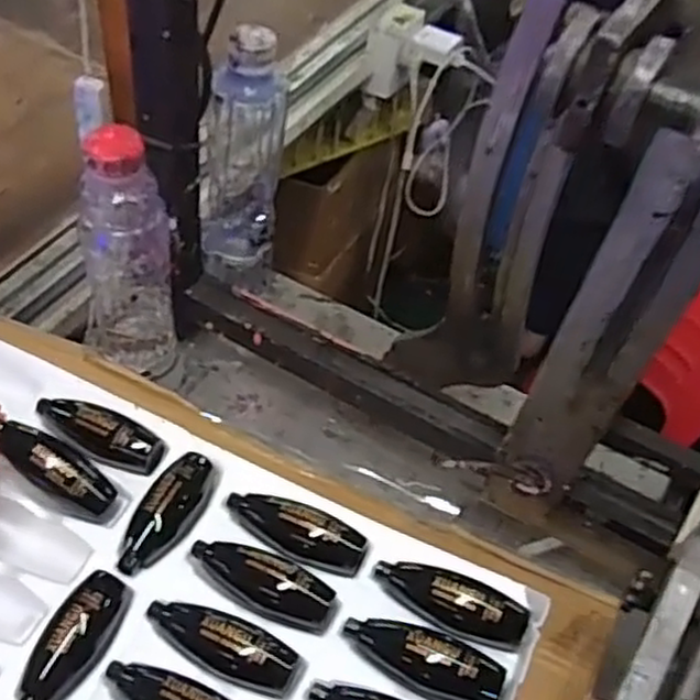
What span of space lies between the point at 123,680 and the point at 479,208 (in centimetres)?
38.1

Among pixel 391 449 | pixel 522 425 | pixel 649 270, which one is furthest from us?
pixel 391 449

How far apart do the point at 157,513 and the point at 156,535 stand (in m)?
0.015

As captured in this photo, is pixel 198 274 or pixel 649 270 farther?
pixel 198 274

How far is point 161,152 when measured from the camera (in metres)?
0.564

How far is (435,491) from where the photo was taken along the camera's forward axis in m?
0.620

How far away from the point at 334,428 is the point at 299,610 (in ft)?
0.522

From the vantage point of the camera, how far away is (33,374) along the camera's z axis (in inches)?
23.30

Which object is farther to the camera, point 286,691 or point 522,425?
point 522,425

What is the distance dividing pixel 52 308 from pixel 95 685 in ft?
1.478

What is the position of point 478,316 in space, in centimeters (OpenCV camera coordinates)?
(8.8, -1.7, 60.4)

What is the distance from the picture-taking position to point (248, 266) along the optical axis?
0.682 meters

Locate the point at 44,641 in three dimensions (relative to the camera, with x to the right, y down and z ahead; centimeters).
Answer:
(-19.1, 18.1, 44.9)

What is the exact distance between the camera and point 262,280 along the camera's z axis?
0.706 metres

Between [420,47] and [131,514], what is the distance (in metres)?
0.890

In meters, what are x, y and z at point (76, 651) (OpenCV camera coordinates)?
(-0.172, 0.189, 0.454)

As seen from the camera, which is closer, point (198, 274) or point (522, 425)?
point (522, 425)

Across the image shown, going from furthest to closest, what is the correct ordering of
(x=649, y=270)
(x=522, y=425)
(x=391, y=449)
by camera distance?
(x=391, y=449), (x=522, y=425), (x=649, y=270)

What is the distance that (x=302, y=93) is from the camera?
1.139 meters

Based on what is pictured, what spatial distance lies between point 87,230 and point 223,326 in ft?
0.441

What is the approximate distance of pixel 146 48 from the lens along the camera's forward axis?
0.540 metres

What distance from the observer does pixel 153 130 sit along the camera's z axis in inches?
22.25

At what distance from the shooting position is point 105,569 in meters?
0.501
